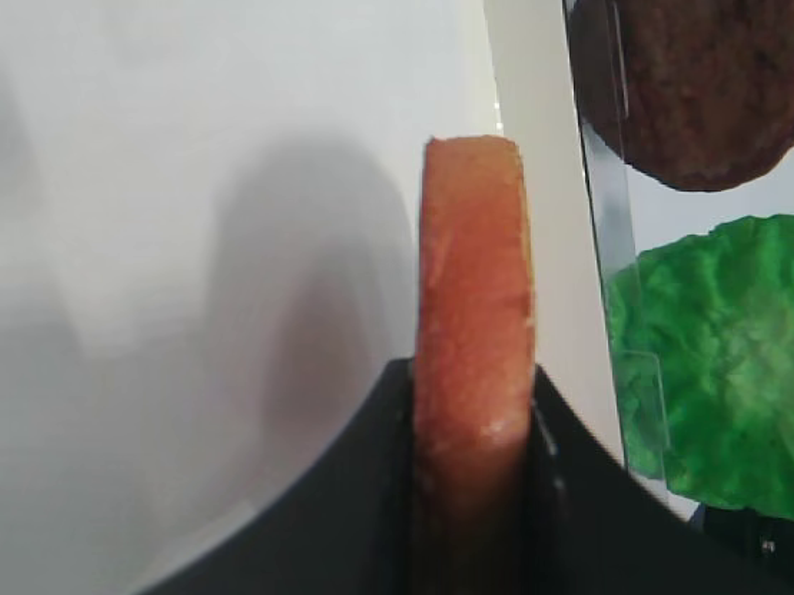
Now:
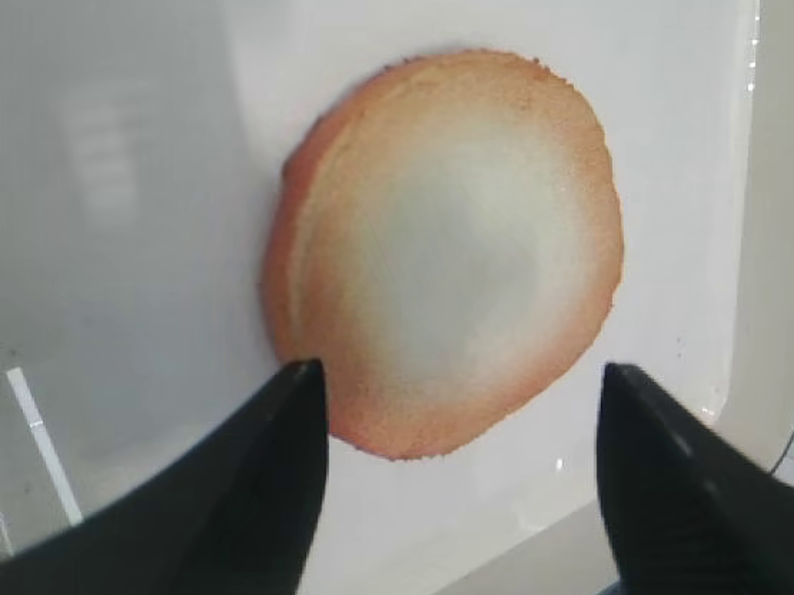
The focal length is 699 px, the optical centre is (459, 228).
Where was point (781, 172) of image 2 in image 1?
[555, 254]
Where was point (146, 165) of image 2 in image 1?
out of view
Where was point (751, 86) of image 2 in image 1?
hidden
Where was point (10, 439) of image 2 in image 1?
out of view
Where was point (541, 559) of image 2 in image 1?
out of view
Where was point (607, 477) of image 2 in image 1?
on the gripper
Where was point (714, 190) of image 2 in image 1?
hidden
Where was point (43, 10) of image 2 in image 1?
out of view
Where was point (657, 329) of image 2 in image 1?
hidden
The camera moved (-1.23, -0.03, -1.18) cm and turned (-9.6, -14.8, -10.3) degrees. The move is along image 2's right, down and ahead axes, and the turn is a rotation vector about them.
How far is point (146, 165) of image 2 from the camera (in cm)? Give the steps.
Match in image 1: out of view, so can't triangulate
Estimated depth ~ 13.1 cm
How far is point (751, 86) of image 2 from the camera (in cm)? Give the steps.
Match in image 1: hidden, so can't triangulate
Estimated depth ~ 22.4 cm
